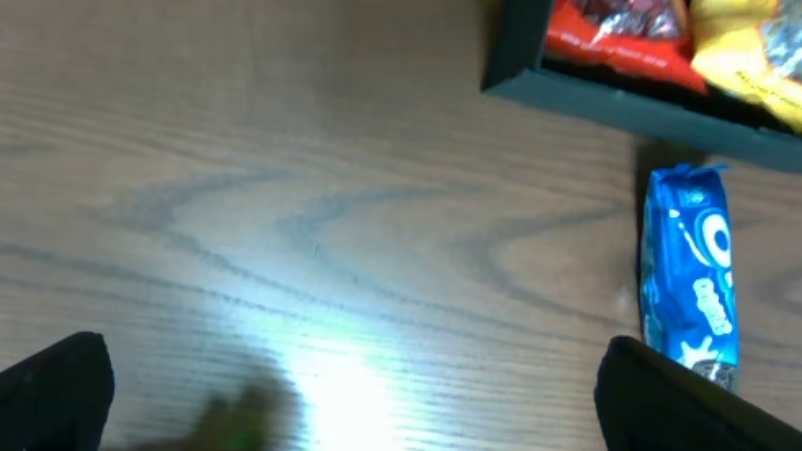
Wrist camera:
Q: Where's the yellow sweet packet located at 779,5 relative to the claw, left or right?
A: I'd say right.
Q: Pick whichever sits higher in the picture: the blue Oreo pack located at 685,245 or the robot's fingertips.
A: The blue Oreo pack located at 685,245 is higher in the picture.
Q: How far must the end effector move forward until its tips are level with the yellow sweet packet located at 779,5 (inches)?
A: Something like 8.7 in.
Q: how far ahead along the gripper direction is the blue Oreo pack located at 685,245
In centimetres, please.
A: Something like 17.7 cm.
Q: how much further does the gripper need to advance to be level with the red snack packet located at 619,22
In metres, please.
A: 0.224 m more.
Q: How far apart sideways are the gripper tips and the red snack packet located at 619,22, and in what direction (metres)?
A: From here, 0.147 m to the right.
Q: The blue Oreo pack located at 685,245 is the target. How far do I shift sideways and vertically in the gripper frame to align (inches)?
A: Move the gripper 7.4 in to the right and 3.7 in down.
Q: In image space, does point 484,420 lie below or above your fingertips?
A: Point 484,420 appears below the fingertips in the shot.
